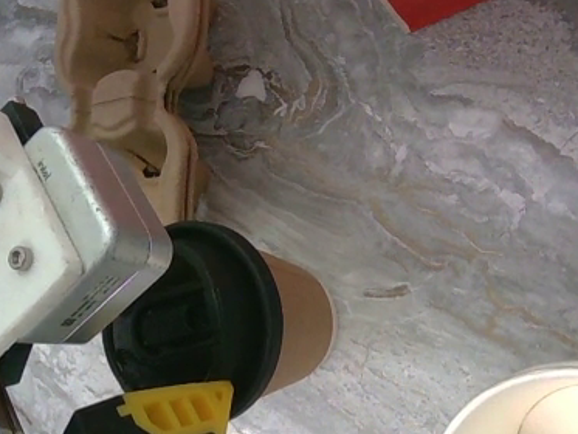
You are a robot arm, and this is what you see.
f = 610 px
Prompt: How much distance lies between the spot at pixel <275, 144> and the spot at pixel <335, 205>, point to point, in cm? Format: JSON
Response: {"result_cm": 5}

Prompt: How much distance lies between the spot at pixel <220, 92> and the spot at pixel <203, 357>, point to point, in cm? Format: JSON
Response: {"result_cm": 20}

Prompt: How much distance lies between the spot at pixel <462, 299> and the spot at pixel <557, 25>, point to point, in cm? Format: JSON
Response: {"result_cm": 13}

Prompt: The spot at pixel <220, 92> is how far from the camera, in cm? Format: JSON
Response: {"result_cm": 38}

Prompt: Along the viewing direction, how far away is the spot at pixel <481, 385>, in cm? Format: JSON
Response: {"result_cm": 28}

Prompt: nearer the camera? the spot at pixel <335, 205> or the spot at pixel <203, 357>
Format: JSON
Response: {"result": "spot at pixel <203, 357>"}

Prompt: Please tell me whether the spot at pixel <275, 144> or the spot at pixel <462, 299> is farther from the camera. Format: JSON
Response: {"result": "spot at pixel <275, 144>"}

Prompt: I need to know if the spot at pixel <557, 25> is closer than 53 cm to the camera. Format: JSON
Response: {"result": true}

